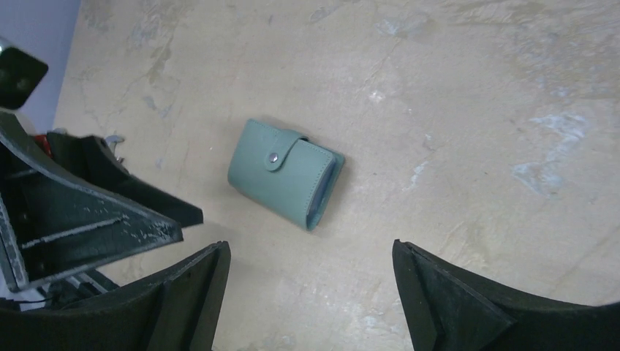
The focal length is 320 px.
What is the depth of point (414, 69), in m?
0.266
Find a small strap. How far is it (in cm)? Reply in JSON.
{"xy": [287, 138], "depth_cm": 29.0}
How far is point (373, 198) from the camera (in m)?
0.272
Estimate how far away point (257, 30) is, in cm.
35.9
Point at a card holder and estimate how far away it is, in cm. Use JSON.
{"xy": [283, 170], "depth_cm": 28.4}
